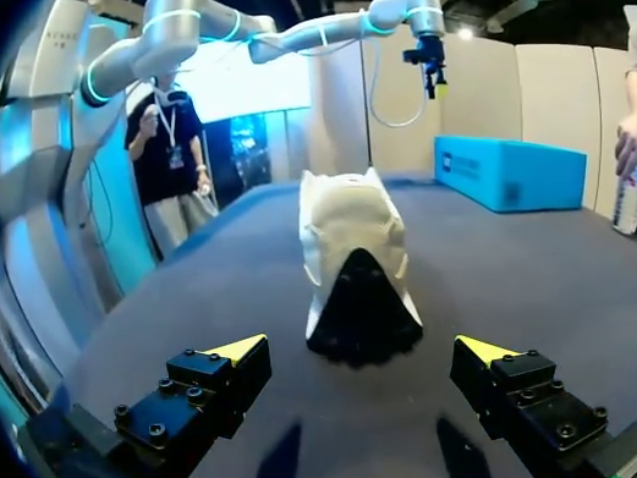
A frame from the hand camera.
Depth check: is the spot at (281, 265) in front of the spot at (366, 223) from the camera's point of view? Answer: no
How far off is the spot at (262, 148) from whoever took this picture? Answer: 2.234 m
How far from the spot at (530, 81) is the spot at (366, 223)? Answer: 2.607 m
